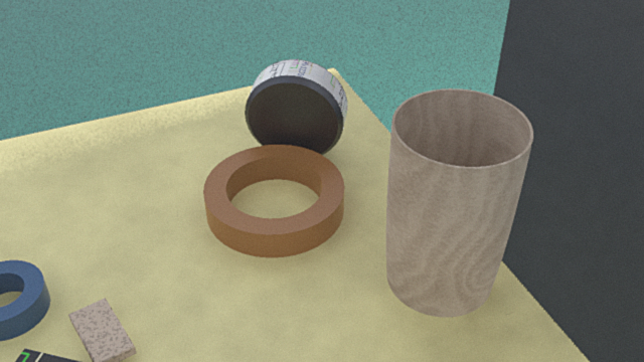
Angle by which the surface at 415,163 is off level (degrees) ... 90 deg
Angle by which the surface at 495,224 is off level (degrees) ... 89 deg
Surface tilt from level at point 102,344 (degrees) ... 0 deg
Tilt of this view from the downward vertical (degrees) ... 51 deg
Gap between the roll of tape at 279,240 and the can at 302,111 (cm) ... 0.8 cm
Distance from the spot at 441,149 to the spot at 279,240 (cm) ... 13.5 cm
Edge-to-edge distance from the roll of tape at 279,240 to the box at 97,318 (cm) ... 9.6 cm
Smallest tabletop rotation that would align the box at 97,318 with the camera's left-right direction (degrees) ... 55 deg
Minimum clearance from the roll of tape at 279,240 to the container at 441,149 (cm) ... 4.8 cm
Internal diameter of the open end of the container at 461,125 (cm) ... 8.2 cm
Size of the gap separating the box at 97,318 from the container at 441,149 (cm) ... 17.8 cm
